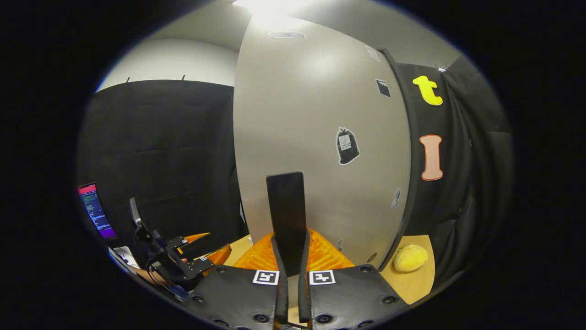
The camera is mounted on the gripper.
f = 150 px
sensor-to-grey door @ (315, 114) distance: 14 centimetres
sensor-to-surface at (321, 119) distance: 14 centimetres
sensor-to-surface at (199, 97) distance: 64 centimetres
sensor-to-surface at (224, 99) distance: 76 centimetres
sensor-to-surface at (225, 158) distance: 81 centimetres
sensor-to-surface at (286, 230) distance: 12 centimetres
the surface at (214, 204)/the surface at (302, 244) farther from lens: the surface at (214, 204)
